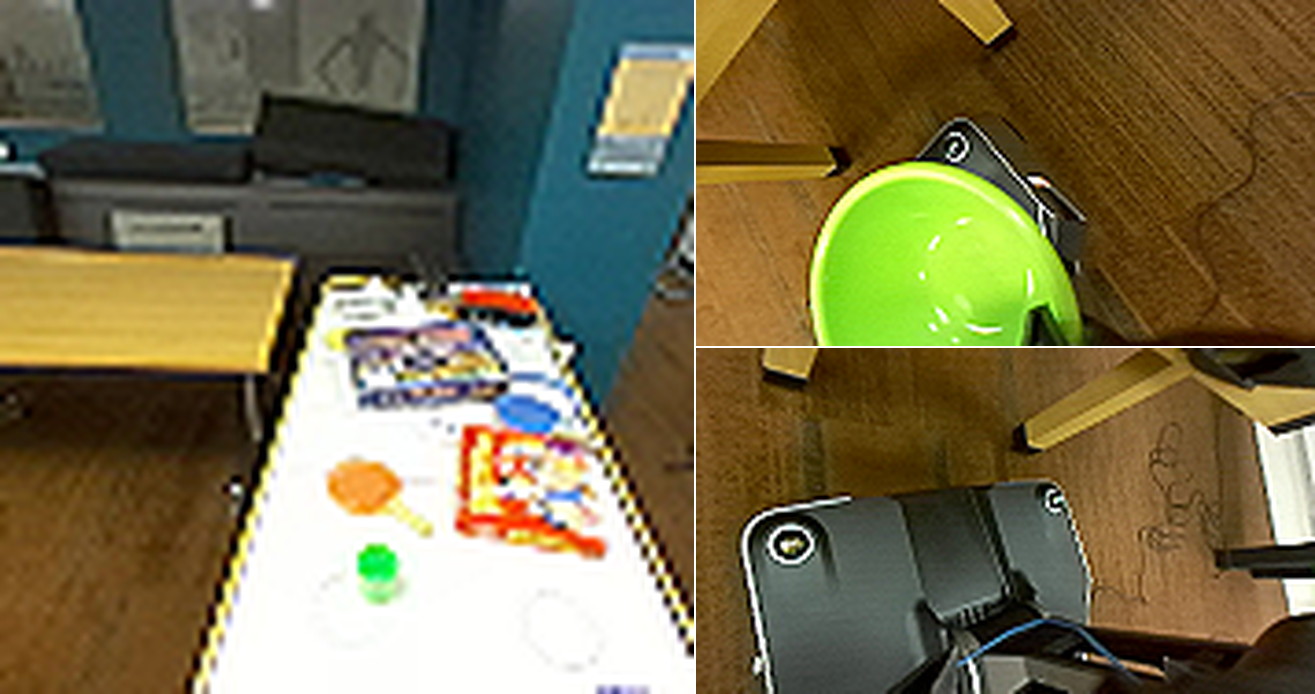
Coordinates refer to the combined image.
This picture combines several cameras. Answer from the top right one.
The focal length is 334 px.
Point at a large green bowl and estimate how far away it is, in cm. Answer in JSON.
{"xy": [940, 263], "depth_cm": 18.0}
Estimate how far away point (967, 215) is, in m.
0.172
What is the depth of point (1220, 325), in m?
0.721
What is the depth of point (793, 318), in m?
1.274
